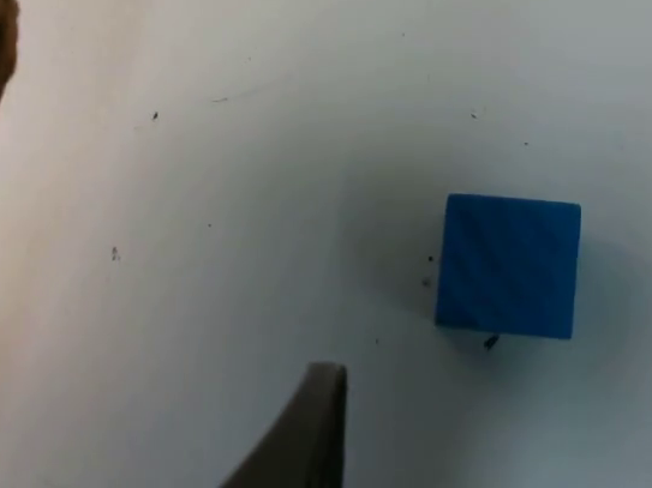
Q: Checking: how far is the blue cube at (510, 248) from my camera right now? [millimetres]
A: Around 252 millimetres.
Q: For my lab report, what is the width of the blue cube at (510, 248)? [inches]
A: Around 1.8 inches.
